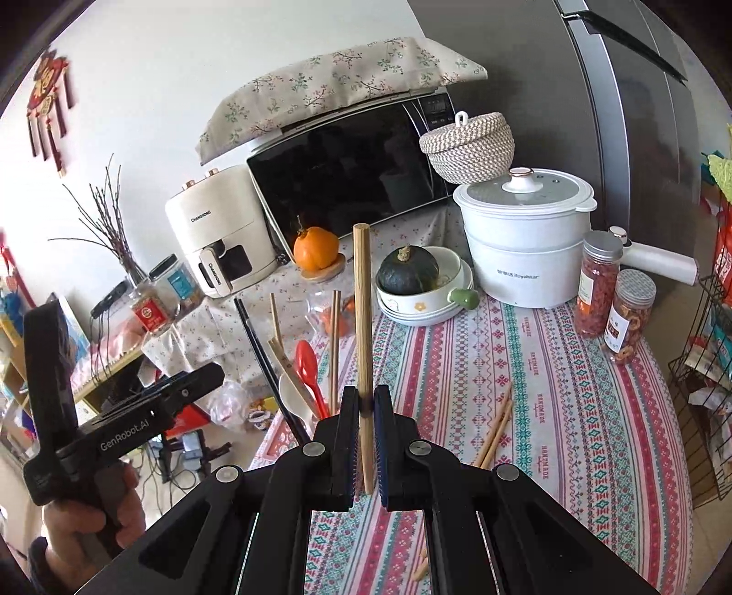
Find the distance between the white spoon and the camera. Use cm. 27.4
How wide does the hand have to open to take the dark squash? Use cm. 9.7
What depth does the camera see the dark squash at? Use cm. 42.8
